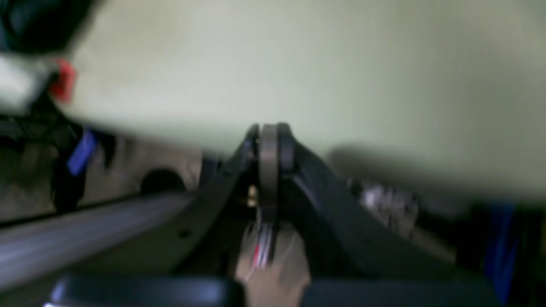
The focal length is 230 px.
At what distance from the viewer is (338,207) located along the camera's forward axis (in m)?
0.067

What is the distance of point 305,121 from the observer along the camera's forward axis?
16.5cm

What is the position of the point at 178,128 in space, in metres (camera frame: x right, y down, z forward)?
(-0.077, -0.020, 0.188)

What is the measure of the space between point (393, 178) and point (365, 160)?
0.021m

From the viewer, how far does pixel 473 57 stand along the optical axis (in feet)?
0.454

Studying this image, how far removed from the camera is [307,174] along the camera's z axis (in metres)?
0.081

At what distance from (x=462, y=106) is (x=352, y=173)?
0.250 feet

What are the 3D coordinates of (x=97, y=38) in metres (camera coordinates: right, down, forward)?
(-0.153, -0.101, 0.202)

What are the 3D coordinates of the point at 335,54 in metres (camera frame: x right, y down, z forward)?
(0.041, -0.067, 0.157)

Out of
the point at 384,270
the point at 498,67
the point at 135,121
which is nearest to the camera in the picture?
the point at 384,270

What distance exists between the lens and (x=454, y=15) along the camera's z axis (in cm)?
13.9

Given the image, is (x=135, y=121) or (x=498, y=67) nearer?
(x=498, y=67)

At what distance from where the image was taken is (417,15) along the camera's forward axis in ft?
0.472

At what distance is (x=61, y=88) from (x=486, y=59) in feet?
1.092

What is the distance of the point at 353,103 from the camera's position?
0.156 meters

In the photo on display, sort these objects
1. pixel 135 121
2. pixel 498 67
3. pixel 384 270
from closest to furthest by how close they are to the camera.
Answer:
pixel 384 270
pixel 498 67
pixel 135 121

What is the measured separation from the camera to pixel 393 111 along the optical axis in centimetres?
15.1

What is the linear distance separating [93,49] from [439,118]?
0.908 feet

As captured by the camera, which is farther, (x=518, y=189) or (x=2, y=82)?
(x=2, y=82)

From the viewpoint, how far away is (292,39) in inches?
6.41

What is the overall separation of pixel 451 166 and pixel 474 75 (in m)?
0.056

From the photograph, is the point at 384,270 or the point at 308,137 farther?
the point at 308,137

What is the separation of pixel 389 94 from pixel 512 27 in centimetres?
7.5
